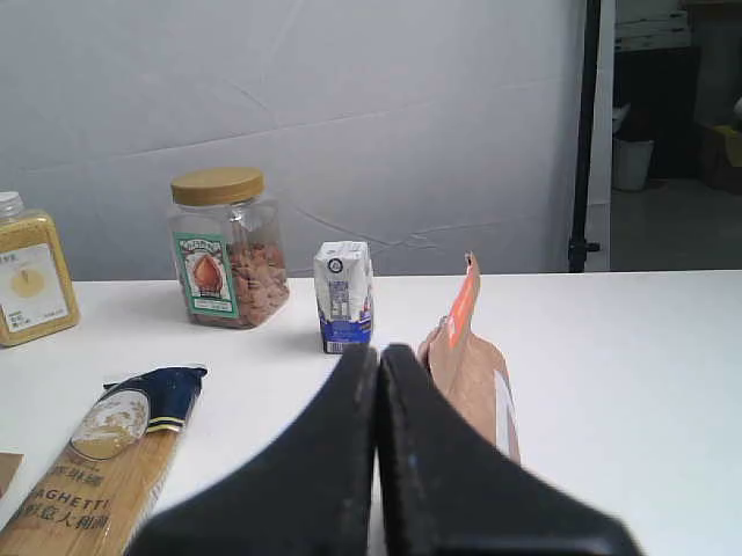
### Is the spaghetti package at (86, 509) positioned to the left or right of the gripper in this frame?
left

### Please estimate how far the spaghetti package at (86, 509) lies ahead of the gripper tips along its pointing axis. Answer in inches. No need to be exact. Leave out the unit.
7

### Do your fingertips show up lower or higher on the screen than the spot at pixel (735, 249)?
lower

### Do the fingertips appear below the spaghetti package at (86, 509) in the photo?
no

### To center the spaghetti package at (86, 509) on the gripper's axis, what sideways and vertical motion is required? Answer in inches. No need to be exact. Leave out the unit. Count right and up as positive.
[-7, -8]

